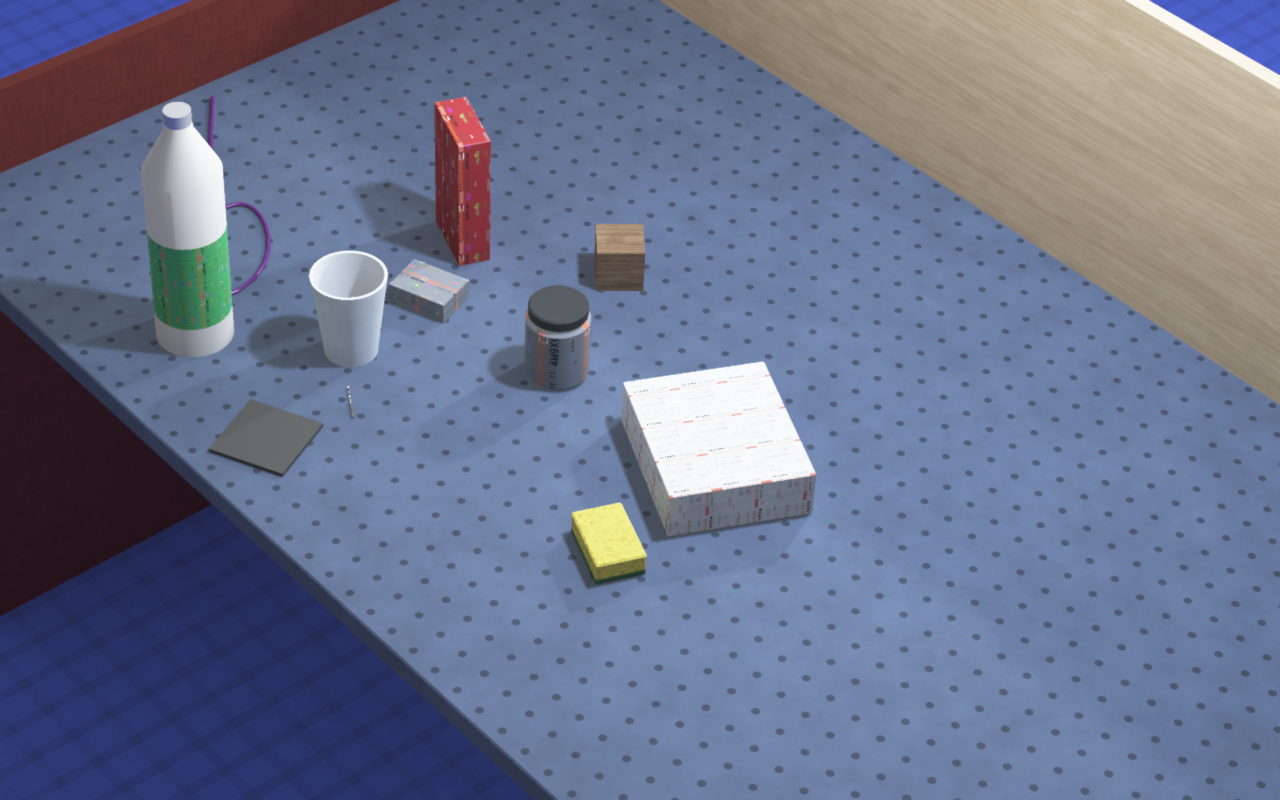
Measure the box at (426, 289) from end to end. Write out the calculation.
Physical size: about 8.4 cm
Endpoints: (395, 277), (461, 303)
Apparent size = sqrt((461 - 395)^2 + (303 - 277)^2) = 71 px
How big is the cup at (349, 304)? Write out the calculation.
Physical size: about 13.0 cm
Endpoints: (349, 251), (349, 366)
Apparent size = 366 - 251 = 115 px
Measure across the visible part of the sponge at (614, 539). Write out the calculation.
Physical size: about 6.3 cm
Endpoints: (582, 555), (634, 531)
Apparent size = sqrt((634 - 582)^2 + (555 - 531)^2) = 57 px
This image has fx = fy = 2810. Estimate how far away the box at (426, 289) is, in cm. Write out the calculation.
Depth = focal length * physical size / apparent size = 2810 * 8.4 / 71 = 332.5 cm
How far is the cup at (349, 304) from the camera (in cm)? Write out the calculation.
Depth = focal length * physical size / apparent size = 2810 * 13.0 / 115 = 317.7 cm
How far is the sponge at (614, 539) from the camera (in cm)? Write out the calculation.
Depth = focal length * physical size / apparent size = 2810 * 6.3 / 57 = 310.6 cm
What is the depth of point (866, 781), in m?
2.750
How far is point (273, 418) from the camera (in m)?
3.105
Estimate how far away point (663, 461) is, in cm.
300.0
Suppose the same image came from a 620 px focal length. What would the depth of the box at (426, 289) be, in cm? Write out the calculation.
Depth = focal length * physical size / apparent size = 620 * 8.4 / 71 = 73.4 cm
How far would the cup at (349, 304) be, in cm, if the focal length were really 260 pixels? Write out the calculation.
Depth = focal length * physical size / apparent size = 260 * 13.0 / 115 = 29.4 cm
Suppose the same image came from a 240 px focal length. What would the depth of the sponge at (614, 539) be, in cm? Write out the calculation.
Depth = focal length * physical size / apparent size = 240 * 6.3 / 57 = 26.5 cm
